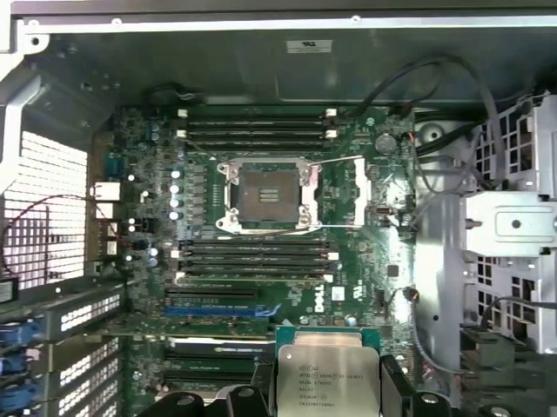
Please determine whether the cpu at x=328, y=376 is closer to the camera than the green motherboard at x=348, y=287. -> Yes.
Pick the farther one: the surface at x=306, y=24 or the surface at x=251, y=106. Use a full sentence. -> Between the surface at x=306, y=24 and the surface at x=251, y=106, the one lying at greater depth is the surface at x=251, y=106.
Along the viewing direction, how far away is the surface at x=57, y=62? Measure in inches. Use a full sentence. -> The range from the camera to the surface at x=57, y=62 is 8.7 inches.
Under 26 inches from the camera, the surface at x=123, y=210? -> Yes.
